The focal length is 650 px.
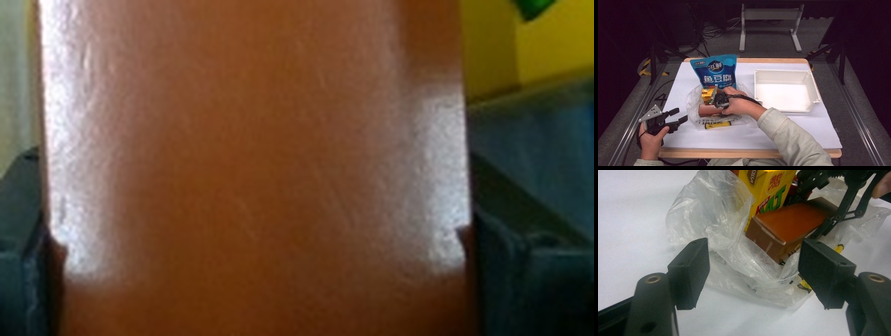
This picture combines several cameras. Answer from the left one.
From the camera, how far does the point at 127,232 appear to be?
6.8cm

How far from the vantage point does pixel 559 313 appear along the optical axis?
0.074 meters

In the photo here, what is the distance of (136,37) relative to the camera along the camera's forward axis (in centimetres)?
6.7

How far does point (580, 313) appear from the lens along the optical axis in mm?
74

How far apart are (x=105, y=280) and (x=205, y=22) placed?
30 millimetres

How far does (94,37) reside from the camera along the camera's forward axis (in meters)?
0.067

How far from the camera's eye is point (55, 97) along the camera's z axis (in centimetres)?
6.7

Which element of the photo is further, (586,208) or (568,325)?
(586,208)

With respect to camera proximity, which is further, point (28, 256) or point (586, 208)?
point (586, 208)

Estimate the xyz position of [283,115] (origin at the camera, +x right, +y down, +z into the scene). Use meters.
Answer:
(-0.002, -0.006, 0.070)

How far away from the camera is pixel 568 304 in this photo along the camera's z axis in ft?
0.242

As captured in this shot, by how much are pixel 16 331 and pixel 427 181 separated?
0.152 feet

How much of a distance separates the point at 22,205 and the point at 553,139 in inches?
4.38

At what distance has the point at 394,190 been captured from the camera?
7.2 centimetres

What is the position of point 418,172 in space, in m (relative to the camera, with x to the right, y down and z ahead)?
(0.013, 0.000, 0.073)

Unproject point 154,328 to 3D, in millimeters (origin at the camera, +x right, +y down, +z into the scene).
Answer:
(-15, 17, 69)

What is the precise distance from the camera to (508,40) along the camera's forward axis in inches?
3.51

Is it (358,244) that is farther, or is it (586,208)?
(586,208)

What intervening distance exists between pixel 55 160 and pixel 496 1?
0.203 ft

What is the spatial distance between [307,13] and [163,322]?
0.036 metres
